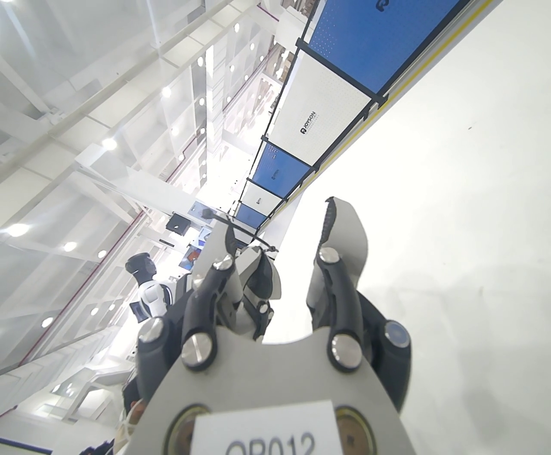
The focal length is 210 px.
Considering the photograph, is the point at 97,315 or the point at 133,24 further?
the point at 97,315

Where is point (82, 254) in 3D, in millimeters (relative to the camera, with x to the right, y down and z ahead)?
(-5490, 1065, 5268)

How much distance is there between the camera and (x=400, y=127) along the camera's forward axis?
33.3 cm

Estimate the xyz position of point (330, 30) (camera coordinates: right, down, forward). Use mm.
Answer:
(458, -1678, 1749)

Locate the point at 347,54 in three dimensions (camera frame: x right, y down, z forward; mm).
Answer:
(645, -1546, 1849)

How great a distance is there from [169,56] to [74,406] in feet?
28.641

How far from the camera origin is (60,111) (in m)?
3.985

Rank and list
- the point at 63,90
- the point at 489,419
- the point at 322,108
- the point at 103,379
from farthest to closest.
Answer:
1. the point at 103,379
2. the point at 63,90
3. the point at 322,108
4. the point at 489,419

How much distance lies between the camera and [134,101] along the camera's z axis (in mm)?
4541

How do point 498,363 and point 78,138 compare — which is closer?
point 498,363

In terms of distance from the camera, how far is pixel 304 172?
337.1cm

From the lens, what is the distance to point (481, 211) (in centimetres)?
16.1

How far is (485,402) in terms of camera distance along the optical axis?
0.108m

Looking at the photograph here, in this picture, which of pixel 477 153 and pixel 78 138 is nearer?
pixel 477 153

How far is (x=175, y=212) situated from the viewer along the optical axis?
5132 mm

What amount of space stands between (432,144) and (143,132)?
687.7 cm

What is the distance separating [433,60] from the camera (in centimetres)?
152.4

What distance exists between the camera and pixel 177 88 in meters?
5.504

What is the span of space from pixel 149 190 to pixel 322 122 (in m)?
4.678

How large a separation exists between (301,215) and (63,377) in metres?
8.010

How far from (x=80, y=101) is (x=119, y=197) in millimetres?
2397

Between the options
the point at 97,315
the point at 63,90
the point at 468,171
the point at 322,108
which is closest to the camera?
the point at 468,171

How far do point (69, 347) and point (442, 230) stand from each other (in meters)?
8.642
